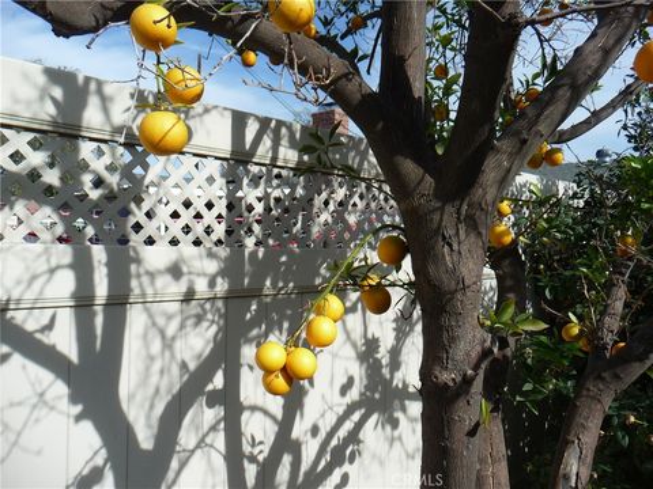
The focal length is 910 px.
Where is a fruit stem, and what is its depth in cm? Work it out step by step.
Position in the image: (338, 277)
Opposite edges: (285, 344), (382, 224)
Span in pixels = sqrt((382 - 285)^2 + (344 - 224)^2) = 154 px
Physical span ≈ 33.2 cm
Depth = focal length * physical span / span in pixels = 910 * 33.2 / 154 = 196.2 cm
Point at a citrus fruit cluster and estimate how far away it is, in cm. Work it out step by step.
Position in the image: (299, 356)
Opposite edges: (264, 387), (342, 302)
Span in pixels = sqrt((342 - 264)^2 + (387 - 302)^2) = 115 px
Physical span ≈ 23.5 cm
Depth = focal length * physical span / span in pixels = 910 * 23.5 / 115 = 186.0 cm
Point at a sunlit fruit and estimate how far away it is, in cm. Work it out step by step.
Position in the image: (163, 132)
Opposite edges: (140, 125), (187, 141)
Span in pixels = sqrt((187 - 140)^2 + (141 - 125)^2) = 50 px
Physical span ≈ 8.6 cm
Depth = focal length * physical span / span in pixels = 910 * 8.6 / 50 = 156.5 cm
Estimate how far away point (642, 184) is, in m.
2.594
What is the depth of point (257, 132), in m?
2.351
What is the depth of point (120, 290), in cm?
203.4
